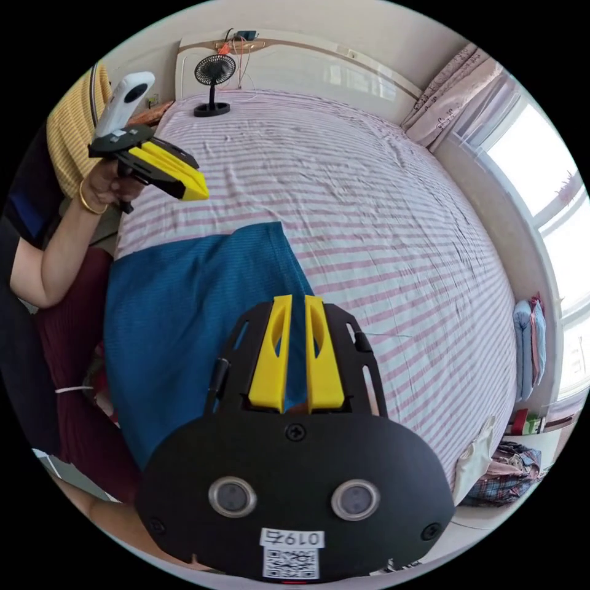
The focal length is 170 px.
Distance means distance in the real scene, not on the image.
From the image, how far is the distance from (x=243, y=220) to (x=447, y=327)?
0.587 meters

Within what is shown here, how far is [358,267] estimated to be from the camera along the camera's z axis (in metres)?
0.350

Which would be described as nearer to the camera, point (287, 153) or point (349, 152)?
point (287, 153)

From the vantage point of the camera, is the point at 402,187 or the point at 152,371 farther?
the point at 402,187

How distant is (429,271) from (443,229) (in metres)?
0.331

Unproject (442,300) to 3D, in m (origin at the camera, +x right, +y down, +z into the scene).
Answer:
(0.421, -0.001, 0.399)

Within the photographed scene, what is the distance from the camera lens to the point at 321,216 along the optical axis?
15.03 inches

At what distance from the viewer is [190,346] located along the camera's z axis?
220 mm

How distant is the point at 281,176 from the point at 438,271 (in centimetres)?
54.8

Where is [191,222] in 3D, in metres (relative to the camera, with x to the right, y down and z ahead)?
(-0.219, -0.160, 0.297)

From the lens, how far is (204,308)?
24.4 cm

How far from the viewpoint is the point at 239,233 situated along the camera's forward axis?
29.5cm

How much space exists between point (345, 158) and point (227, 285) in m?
0.655

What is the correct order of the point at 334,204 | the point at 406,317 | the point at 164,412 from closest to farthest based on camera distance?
1. the point at 164,412
2. the point at 406,317
3. the point at 334,204

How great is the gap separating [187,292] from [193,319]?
0.150ft

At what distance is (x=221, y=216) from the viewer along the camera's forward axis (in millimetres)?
320

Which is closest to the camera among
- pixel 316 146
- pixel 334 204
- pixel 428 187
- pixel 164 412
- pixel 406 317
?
pixel 164 412

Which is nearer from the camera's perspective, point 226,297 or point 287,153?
point 226,297

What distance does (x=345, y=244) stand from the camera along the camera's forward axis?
368mm

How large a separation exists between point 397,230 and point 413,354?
356 millimetres

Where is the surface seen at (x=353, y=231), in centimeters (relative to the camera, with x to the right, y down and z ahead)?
(13.8, -17.0, 39.3)

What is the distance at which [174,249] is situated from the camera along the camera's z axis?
24.6 centimetres
